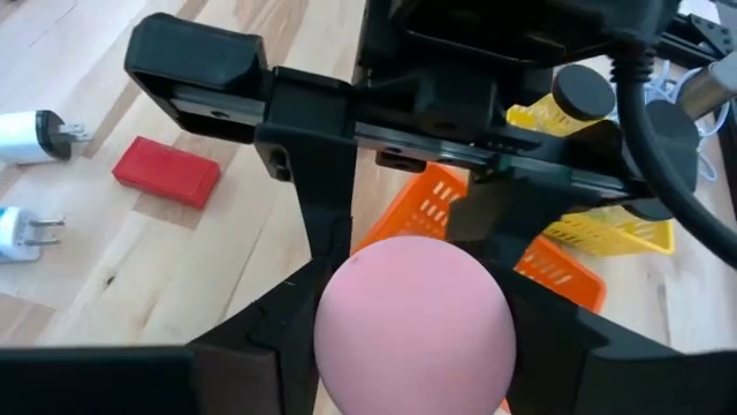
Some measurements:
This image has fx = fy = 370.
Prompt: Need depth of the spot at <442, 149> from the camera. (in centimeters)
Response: The spot at <442, 149> sits about 13.2 centimeters away.

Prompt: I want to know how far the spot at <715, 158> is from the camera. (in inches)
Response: I'd say 16.7 inches.

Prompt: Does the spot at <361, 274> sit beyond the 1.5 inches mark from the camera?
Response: yes

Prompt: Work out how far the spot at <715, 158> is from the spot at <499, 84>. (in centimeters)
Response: It's about 47.3 centimeters.

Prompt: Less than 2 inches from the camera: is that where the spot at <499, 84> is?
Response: no

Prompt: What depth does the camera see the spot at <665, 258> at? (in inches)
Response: Its depth is about 13.8 inches.

